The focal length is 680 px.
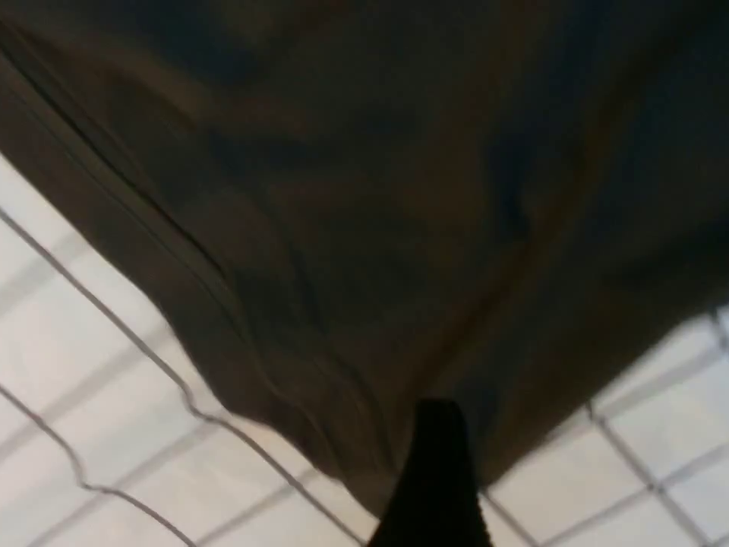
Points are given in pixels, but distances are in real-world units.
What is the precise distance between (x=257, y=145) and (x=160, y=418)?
3.81 inches

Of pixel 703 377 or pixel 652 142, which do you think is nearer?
pixel 652 142

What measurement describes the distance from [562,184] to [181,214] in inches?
4.25

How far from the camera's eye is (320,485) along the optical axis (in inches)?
9.23

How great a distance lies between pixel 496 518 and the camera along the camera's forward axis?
243mm

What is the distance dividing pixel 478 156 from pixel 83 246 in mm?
115

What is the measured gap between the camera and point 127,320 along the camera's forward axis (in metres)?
0.208

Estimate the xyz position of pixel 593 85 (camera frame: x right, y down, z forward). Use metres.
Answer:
(0.061, -0.050, 0.184)

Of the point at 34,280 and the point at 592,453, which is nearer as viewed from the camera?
the point at 34,280

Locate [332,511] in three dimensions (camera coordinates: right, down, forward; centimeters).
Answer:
(-1.1, 8.3, 23.9)

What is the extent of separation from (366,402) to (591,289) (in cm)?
7.8

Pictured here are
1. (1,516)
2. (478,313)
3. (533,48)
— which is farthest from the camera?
(1,516)

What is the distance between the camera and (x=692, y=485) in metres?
0.238

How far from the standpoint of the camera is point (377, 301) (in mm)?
207

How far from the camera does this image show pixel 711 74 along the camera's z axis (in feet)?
0.604

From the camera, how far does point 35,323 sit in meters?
0.207

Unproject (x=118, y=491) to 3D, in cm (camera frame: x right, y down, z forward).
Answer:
(-8.4, 7.4, 23.4)

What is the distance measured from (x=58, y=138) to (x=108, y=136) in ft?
0.045

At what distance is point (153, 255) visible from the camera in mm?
200

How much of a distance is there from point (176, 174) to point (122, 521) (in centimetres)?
12.9

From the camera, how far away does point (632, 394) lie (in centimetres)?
22.2

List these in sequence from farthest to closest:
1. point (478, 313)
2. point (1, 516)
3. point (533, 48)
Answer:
point (1, 516) > point (478, 313) > point (533, 48)
